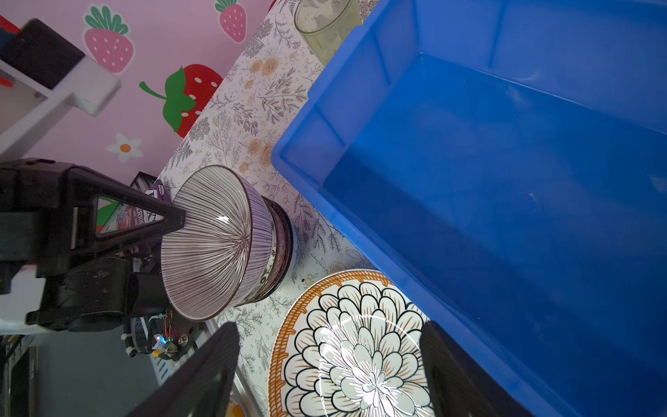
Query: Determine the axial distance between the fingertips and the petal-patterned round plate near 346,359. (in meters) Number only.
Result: 0.088
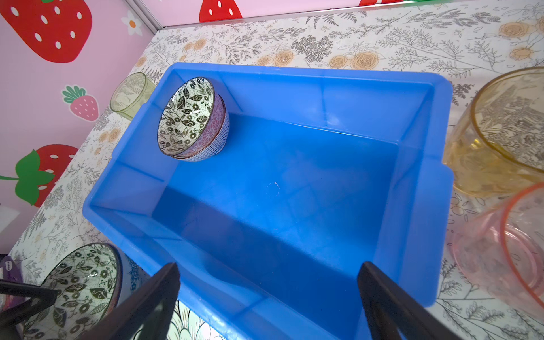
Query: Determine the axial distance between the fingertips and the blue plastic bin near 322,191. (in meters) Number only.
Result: 0.145
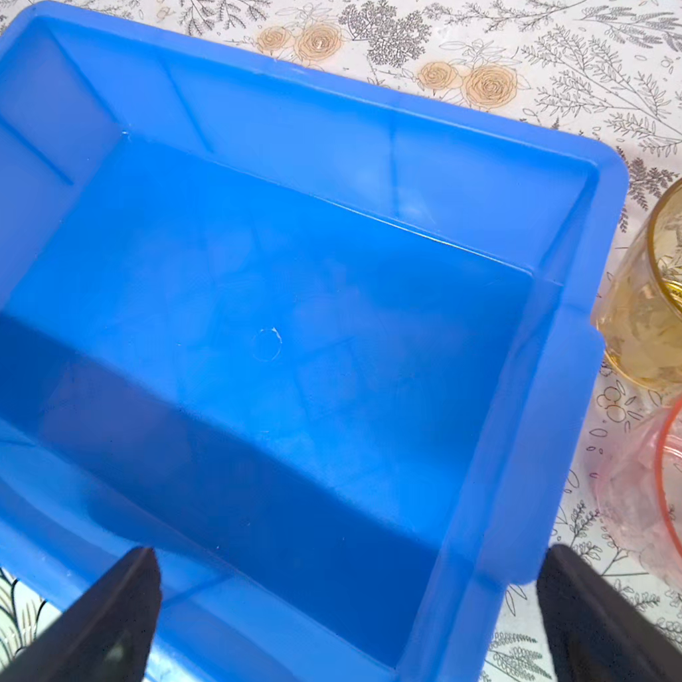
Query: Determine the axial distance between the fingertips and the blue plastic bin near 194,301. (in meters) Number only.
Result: 0.213
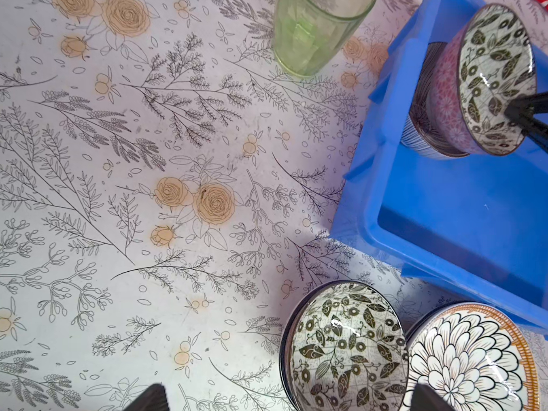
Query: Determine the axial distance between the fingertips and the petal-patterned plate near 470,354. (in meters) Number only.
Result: 0.174
